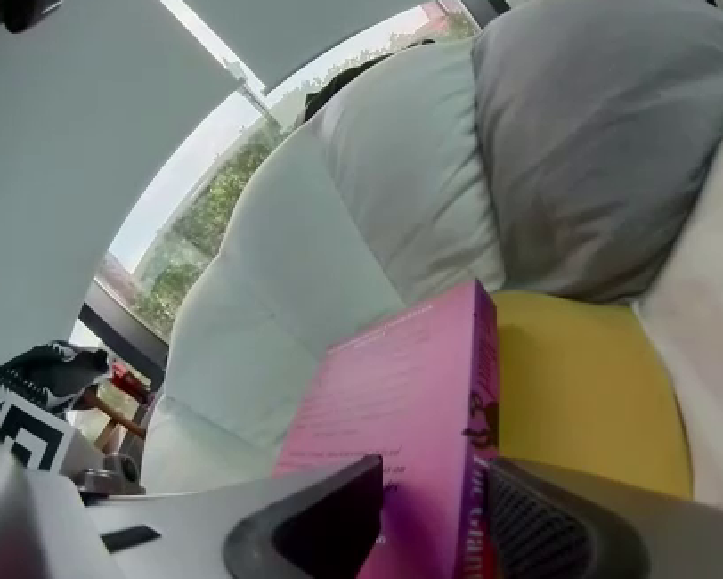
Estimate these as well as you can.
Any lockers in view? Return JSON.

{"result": false}

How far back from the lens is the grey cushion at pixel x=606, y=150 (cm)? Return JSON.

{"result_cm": 11.4}

